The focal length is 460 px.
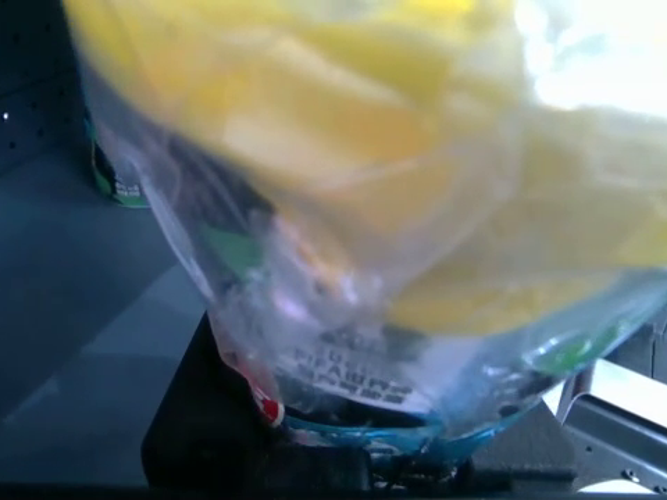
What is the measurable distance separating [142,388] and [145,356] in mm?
20

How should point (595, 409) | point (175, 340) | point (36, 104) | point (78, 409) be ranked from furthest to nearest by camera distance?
point (595, 409)
point (36, 104)
point (175, 340)
point (78, 409)

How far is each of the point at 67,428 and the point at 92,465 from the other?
0.96 inches

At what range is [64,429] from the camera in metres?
0.225

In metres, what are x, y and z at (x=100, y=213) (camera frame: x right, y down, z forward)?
(-0.171, -0.027, 0.326)

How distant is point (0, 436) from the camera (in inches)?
8.42

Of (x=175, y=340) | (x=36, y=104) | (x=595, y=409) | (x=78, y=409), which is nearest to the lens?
(x=78, y=409)

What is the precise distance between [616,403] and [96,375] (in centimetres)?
48.3

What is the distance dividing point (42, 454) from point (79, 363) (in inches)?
2.02

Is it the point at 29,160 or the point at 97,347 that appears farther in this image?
the point at 29,160

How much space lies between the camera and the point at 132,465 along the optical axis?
222 mm

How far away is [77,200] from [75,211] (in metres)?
0.012

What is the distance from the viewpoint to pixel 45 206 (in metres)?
0.316

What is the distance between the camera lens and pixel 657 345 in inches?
21.47

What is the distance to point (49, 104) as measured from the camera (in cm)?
33.6

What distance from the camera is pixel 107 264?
11.76 inches

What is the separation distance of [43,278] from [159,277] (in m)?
0.071

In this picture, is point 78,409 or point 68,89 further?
point 68,89

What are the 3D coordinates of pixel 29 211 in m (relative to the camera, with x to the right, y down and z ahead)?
(-0.215, -0.027, 0.309)

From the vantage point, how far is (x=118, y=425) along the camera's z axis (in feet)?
0.766

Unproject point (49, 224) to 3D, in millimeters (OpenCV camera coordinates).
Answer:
(-199, -18, 307)

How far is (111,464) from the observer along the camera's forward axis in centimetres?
22.0
